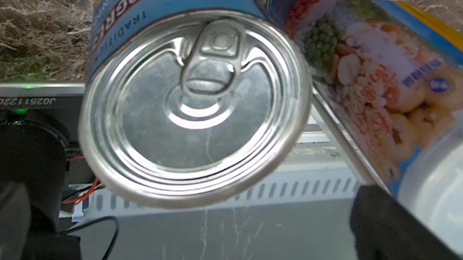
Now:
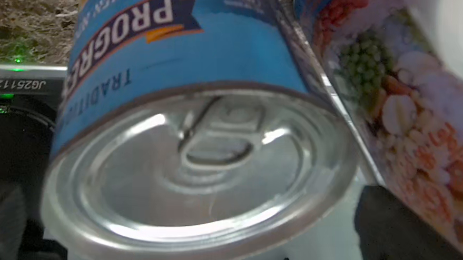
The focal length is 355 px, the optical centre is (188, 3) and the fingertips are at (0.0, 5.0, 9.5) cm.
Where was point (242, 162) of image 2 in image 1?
[229, 91]
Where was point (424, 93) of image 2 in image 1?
[364, 49]
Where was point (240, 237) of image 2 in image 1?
[235, 178]
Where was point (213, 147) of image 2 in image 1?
[206, 74]
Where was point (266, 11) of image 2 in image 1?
out of view
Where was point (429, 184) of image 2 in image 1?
[373, 111]
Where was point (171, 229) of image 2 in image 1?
[179, 170]
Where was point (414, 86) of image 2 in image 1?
[357, 46]
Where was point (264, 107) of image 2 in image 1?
[239, 34]
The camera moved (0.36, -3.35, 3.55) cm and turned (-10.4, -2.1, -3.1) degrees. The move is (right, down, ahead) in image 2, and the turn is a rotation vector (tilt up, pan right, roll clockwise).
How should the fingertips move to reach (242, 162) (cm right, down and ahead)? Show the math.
Same point in image 1: (229, 91)
Lens distortion: small
Corrected for the turn = (229, 91) rotated by (10.4, 2.1, 3.1) degrees = (238, 27)
Shift in y = 27 - 162 = -135 px
Pixels from centre = 27 - 3 = 24 px
Depth = (focal length · move down - pixels from centre · move ahead) / shift = (355 · (-3.35) - 24 · 3.55) / (-135) = (-1189.25 - 85.2) / (-135) = -1274.45 / (-135) = 9.4 cm
Right of the camera ≈ 1.4 cm
Down from the camera ≈ 4.0 cm
Offset = (right, down, depth) - fingertips = (1.4, 4.0, 9.4) - (0.0, 5.0, 9.5) = (1.4, -1.0, -0.1) cm
Would closing now pinch that exact spot? yes
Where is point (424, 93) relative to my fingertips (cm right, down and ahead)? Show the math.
Same point in image 1: (364, 49)
Lens distortion: small
Corrected for the turn = (364, 49) rotated by (10.4, 2.1, 3.1) degrees = (378, -6)
Shift in y = -6 - 93 = -99 px
Pixels from centre = -6 - 3 = -9 px
Depth = (focal length · move down - pixels from centre · move ahead) / shift = (355 · (-3.35) - (-9) · 3.55) / (-99) = (-1189.25 - (-31.95)) / (-99) = -1157.3 / (-99) = 11.7 cm
Right of the camera ≈ 7.8 cm
Down from the camera ≈ 2.8 cm
Offset = (right, down, depth) - fingertips = (7.8, 2.8, 11.7) - (0.0, 5.0, 9.5) = (7.8, -2.2, 2.2) cm
Would closing now pinch that exact spot? no
